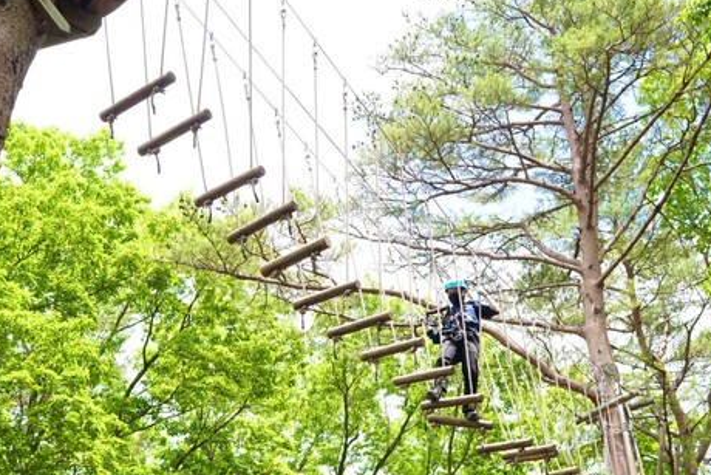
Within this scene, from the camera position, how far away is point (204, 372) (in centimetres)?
1149

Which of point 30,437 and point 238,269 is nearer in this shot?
point 30,437

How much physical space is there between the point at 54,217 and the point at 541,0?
5.71 m

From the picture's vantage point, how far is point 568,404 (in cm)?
1408

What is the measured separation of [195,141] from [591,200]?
7043 mm

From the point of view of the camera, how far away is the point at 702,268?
525 inches

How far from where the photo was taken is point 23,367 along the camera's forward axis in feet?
30.8

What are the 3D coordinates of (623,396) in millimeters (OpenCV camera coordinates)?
(2356, 1399, 9057)

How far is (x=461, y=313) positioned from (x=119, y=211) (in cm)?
594

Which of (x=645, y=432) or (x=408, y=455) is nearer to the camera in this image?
(x=645, y=432)

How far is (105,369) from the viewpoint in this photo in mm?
10526

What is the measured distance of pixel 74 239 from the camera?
1148cm

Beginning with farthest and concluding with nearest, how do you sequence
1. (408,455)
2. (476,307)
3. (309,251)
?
(408,455)
(476,307)
(309,251)

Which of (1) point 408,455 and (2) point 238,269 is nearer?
(2) point 238,269

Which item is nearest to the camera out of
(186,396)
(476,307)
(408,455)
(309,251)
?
(309,251)

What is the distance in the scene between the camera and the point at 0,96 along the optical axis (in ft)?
10.3

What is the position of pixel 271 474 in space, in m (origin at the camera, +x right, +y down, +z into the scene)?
(-0.93, 2.60, 11.35)

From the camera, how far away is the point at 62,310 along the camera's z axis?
11105 mm

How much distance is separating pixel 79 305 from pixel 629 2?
645 cm

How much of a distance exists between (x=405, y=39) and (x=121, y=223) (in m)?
4.05

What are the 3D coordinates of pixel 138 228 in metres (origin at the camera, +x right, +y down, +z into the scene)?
(-2.67, -0.11, 12.79)

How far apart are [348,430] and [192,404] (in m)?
3.67

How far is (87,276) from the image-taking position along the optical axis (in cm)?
1173
